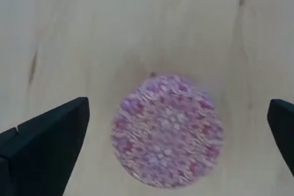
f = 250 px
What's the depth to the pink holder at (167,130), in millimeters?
136 mm

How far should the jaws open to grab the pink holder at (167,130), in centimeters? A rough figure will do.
6 cm

